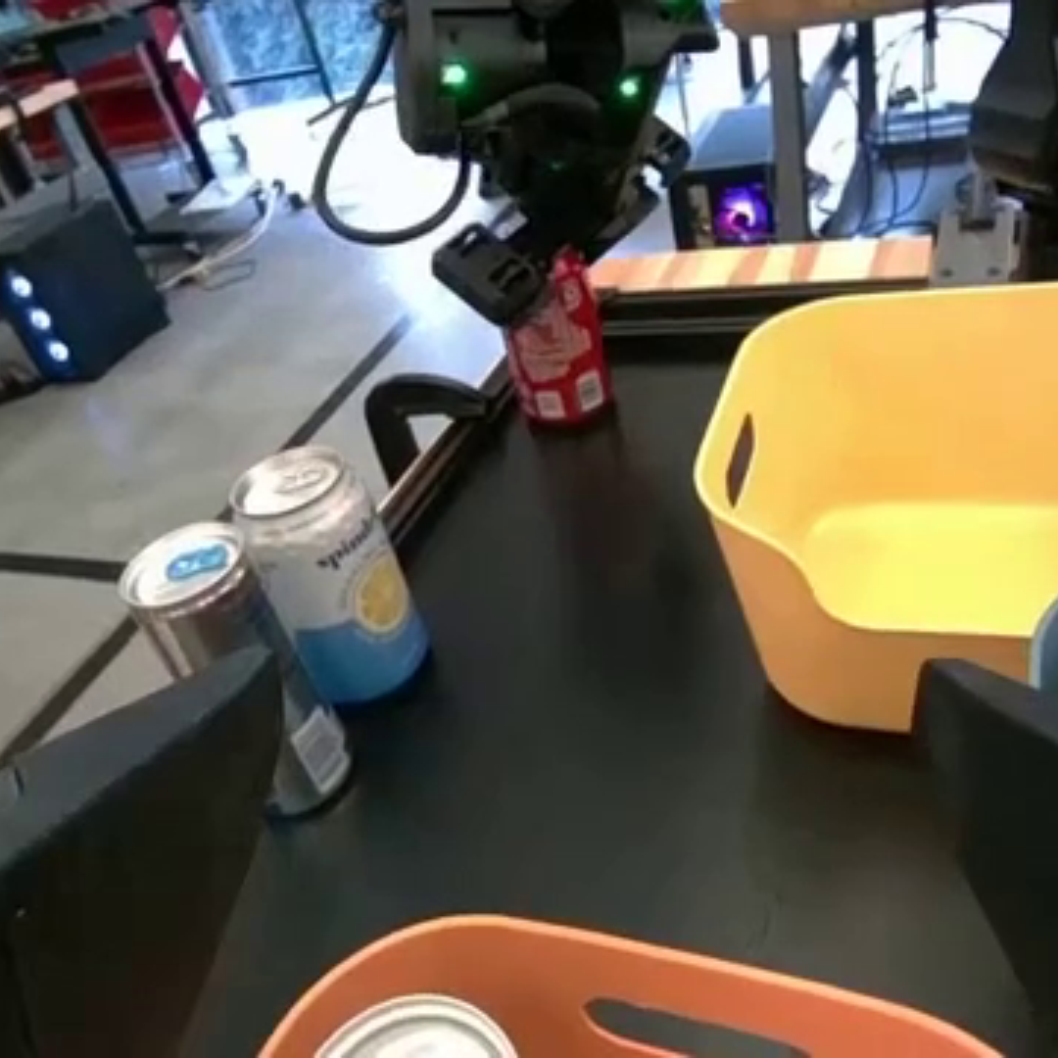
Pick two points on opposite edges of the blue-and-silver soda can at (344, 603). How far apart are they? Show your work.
Actual span ≈ 12.8 cm
Opposite edges: (280, 453), (383, 693)
Apparent span = sqrt((383 - 280)^2 + (693 - 453)^2) = 261 px
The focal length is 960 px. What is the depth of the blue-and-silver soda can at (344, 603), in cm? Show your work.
Depth = focal length * actual span / apparent span = 960 * 12.8 / 261 = 47.1 cm
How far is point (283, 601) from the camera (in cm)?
43.8
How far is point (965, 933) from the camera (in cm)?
32.6
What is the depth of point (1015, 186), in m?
0.57
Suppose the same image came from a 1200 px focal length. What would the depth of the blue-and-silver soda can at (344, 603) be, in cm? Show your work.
Depth = focal length * actual span / apparent span = 1200 * 12.8 / 261 = 58.9 cm
